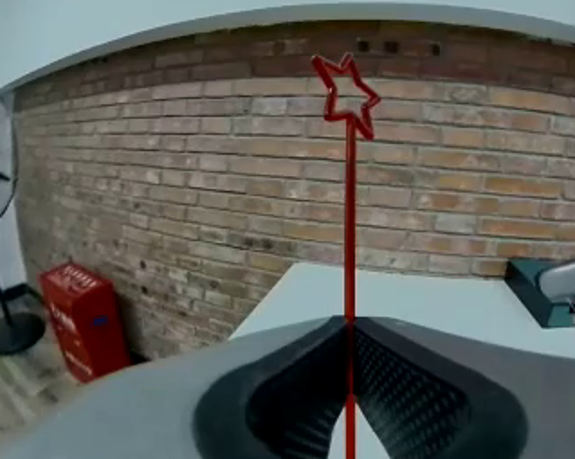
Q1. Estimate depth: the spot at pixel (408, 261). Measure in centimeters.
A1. about 70.8 cm

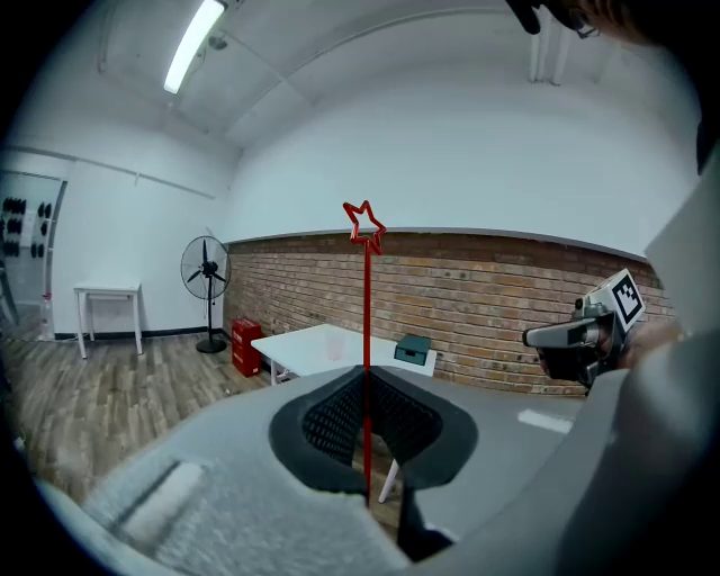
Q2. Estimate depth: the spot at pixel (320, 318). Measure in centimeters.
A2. about 129.5 cm

